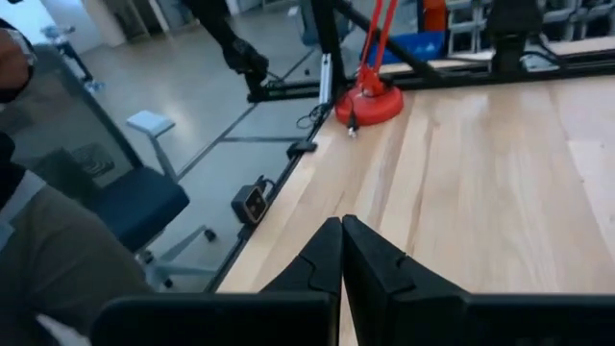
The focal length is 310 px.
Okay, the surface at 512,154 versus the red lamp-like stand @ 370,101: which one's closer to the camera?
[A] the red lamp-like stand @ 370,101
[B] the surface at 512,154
[B]
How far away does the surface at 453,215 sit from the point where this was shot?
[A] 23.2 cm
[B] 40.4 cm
[B]
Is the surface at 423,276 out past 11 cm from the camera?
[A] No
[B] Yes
[A]
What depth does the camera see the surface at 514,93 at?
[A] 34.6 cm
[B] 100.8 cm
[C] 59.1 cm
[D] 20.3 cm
[C]
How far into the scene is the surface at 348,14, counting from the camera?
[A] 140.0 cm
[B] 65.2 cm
[B]
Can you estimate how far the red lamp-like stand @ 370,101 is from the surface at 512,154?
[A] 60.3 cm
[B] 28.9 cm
[B]
